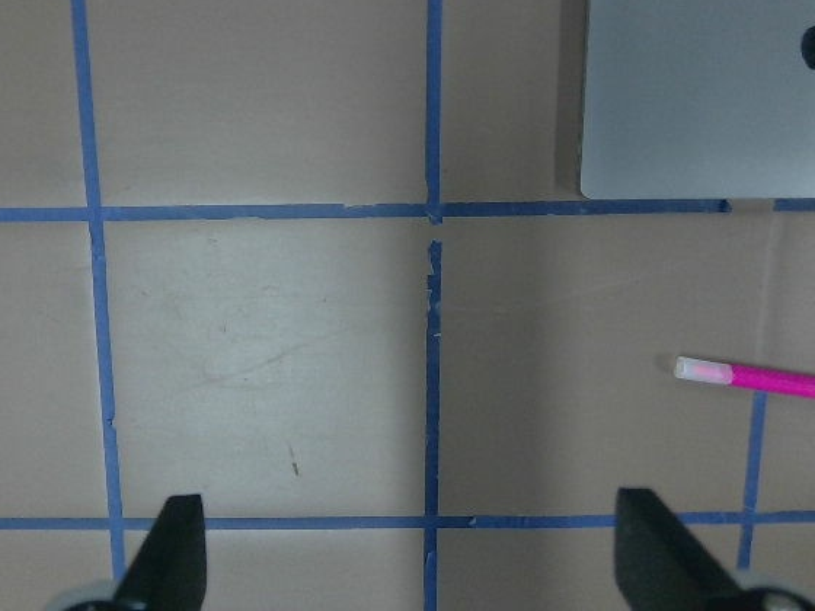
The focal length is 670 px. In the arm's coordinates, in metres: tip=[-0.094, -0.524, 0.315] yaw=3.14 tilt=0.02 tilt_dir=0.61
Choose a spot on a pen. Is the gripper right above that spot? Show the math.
Pen: pixel (693, 370)
Where the gripper would land: (381, 287)
Offset right in the image ≈ 0.223 m
Offset up in the image ≈ -0.065 m
Image right, in the arm's axes = (cos(yaw), sin(yaw)) = (cos(3.14), sin(3.14)) = (-1.000, 0.002)
Image up, in the arm's axes = (-sin(yaw), cos(yaw)) = (-0.002, -1.000)
Move = offset right · image right + offset up · image up = 0.223 · (-1.000, 0.002) + (-0.065) · (-0.002, -1.000) = (-0.223, 0.065) m
Goal = tip + move = (-0.094, -0.524) + (-0.223, 0.065) = (-0.317, -0.459) m
Distance to move = √((-0.223)² + 0.065²) = 0.232 m
Lined up (within 0.02 m)? 0.232 ≥ 0.02, so no
